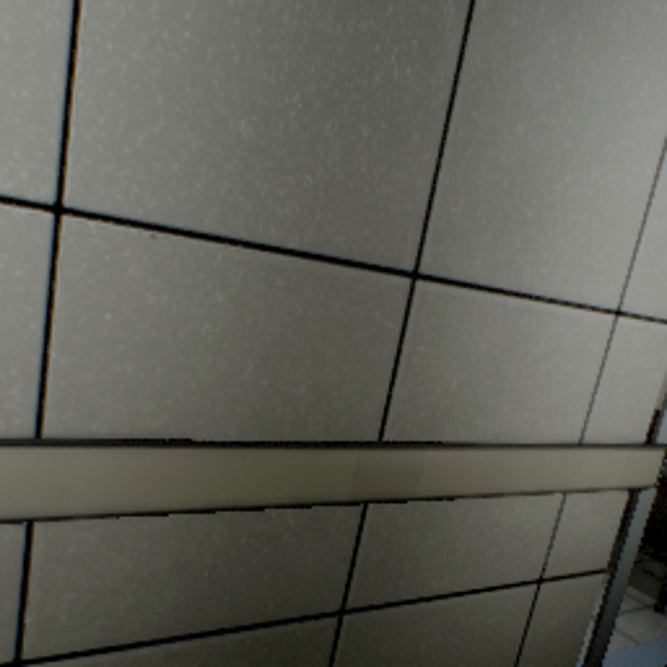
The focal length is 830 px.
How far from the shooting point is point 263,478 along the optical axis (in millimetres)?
2062

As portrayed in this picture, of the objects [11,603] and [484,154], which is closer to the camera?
[11,603]

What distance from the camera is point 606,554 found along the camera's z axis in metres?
3.11

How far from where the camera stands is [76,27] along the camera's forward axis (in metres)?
1.70

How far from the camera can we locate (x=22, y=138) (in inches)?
66.0

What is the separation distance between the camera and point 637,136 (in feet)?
8.67

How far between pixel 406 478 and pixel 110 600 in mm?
864

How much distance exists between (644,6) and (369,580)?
1851 mm

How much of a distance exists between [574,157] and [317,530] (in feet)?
4.33

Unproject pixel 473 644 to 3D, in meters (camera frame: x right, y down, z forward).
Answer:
(0.50, 1.11, 2.77)

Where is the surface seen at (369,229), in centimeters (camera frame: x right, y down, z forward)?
(10, -24, 215)

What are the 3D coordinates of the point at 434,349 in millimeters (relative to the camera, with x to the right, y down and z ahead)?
(294, 59, 2361)

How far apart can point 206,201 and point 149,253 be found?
0.17 meters

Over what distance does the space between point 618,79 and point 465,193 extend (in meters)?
0.65

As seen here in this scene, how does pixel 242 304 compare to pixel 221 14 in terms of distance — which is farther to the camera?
pixel 242 304

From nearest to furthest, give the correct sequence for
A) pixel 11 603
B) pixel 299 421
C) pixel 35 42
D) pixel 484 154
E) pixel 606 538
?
pixel 35 42 < pixel 11 603 < pixel 299 421 < pixel 484 154 < pixel 606 538

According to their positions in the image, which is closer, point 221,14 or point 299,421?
point 221,14

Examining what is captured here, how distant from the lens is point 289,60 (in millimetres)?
1946

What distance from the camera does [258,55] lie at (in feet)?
6.25

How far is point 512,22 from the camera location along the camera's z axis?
7.45ft

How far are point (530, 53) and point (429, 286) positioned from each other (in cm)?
66

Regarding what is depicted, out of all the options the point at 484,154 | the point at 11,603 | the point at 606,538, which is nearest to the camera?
the point at 11,603

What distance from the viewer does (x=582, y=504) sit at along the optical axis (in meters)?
2.94
